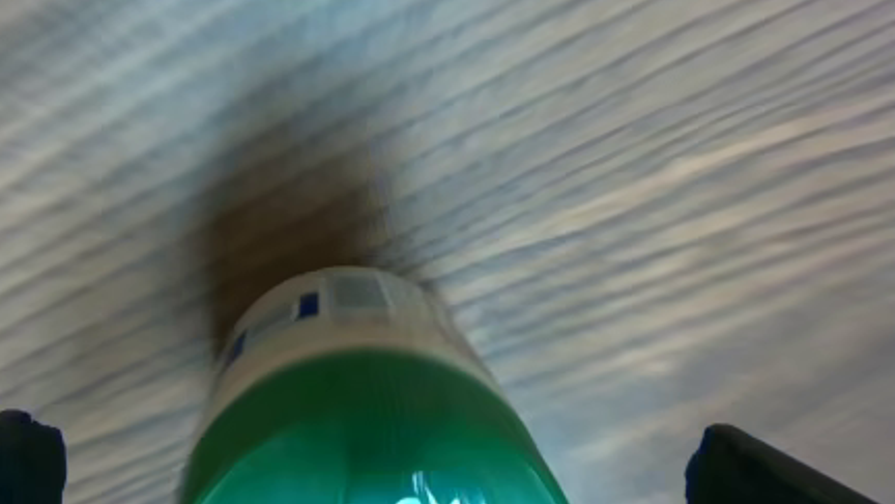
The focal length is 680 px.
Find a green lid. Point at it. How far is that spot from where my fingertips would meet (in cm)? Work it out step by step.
Where the fingertips would meet: pixel (363, 454), depth ≈ 9.5 cm
Green lid: pixel (369, 476), depth ≈ 9.2 cm
Ahead = object depth - fingertip depth = 9.2 - 9.5 = -0.3 cm
Right of the fingertips ≈ 0.1 cm
Down from the fingertips ≈ 0.2 cm
Straight-line distance = √(ahead² + right² + down²) = √((-0.3)² + 0.1² + 0.2²) = 0.4 cm
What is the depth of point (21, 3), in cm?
16.0
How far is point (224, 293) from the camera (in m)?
0.18
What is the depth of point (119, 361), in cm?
17.6
